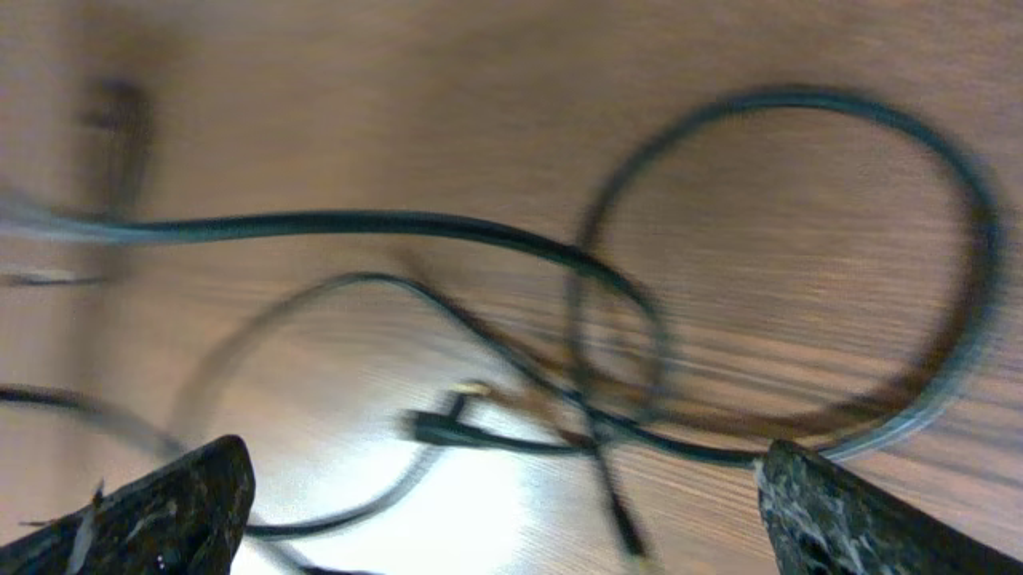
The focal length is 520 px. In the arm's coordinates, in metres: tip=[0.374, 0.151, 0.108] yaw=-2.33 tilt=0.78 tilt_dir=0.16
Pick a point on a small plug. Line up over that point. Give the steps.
Small plug: at (435, 424)
Spot straight below the gripper: (710, 386)
Offset right in the picture ≈ -0.142 m
Offset up in the picture ≈ -0.036 m
Picture right, in the arm's axes = (cos(yaw), sin(yaw)) = (cos(-2.33), sin(-2.33)) = (-0.688, -0.725)
Picture up, in the arm's axes = (-sin(yaw), cos(yaw)) = (0.725, -0.688)
Move = offset right × picture right + offset up × picture up = -0.142 × (-0.688, -0.725) + (-0.036) × (0.725, -0.688) = (0.072, 0.128) m
Target = tip + move = (0.374, 0.151) + (0.072, 0.128) = (0.446, 0.279) m
Distance to move = √(0.072² + 0.128²) = 0.147 m
Lined up already (within 0.02 m)? 0.147 ≥ 0.02, so no
